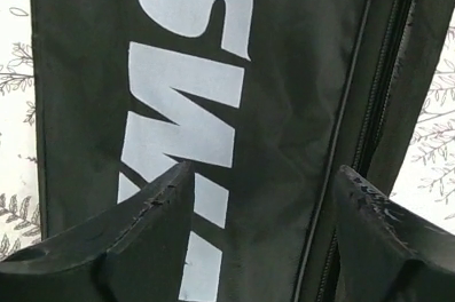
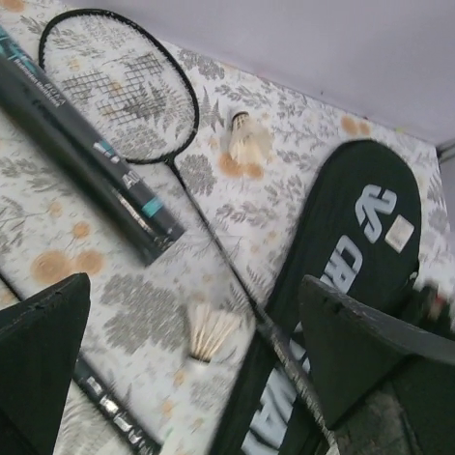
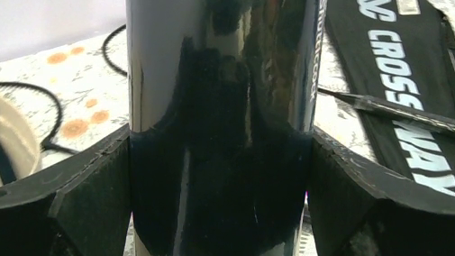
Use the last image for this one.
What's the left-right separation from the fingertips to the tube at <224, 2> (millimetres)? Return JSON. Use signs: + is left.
{"left_mm": -2}
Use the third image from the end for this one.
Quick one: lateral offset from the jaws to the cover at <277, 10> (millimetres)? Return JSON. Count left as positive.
{"left_mm": -6}
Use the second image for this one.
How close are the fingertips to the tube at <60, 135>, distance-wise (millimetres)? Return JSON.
{"answer_mm": 310}
